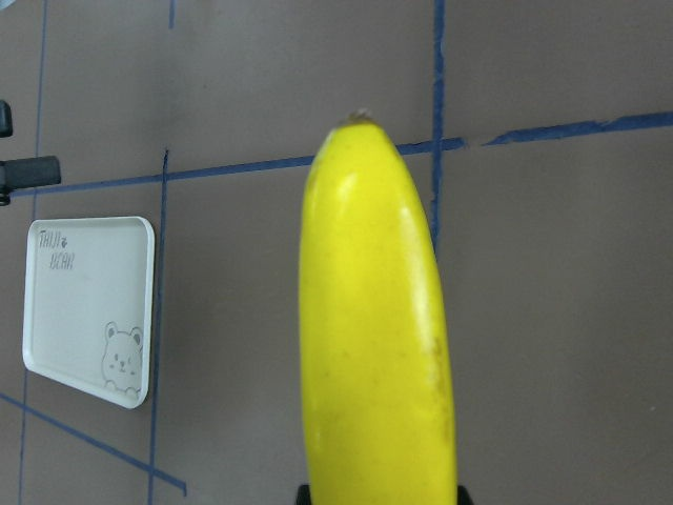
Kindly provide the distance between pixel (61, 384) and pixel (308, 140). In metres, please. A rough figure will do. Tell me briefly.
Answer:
~0.63 metres
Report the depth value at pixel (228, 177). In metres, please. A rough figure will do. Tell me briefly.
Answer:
Its depth is about 0.59 metres.
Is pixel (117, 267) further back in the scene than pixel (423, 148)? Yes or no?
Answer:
yes
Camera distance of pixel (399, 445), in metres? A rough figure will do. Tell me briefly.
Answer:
The depth is 0.12 metres.
